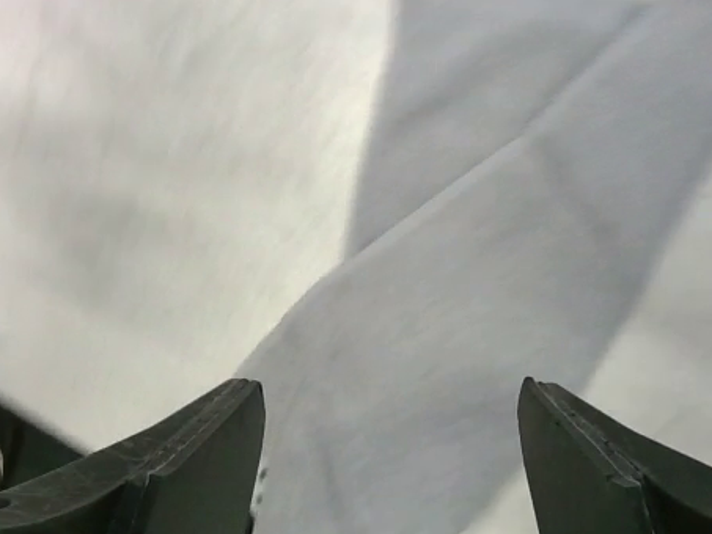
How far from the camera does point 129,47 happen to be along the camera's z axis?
0.396 m

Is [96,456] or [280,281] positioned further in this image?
[280,281]

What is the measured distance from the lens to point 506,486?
0.316 metres

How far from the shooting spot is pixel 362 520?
34.8cm

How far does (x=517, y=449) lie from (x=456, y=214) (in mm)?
127

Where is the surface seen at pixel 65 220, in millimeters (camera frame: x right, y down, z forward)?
(-193, -30, 423)

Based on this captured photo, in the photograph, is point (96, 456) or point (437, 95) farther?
point (437, 95)

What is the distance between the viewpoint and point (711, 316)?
276 mm

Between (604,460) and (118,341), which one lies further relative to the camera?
(118,341)

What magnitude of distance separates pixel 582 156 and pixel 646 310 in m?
0.080

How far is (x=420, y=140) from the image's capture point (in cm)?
32.7

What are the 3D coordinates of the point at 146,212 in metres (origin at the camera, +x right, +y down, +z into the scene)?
(-0.130, -0.033, 0.397)

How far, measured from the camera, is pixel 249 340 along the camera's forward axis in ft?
1.221

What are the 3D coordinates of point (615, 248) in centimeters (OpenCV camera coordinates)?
(12.4, -0.9, 29.1)

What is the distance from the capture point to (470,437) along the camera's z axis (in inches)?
12.68

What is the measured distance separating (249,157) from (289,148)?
27 millimetres

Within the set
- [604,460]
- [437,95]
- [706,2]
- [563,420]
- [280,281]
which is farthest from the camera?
[280,281]

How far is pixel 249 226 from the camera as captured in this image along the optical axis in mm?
368

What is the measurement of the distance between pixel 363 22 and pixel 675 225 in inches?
7.46

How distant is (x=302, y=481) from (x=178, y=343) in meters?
0.116

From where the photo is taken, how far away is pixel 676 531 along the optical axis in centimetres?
6.4

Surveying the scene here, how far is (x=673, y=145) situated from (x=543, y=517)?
0.724 feet

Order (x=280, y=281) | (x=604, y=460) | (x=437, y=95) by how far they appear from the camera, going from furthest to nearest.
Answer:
(x=280, y=281) → (x=437, y=95) → (x=604, y=460)
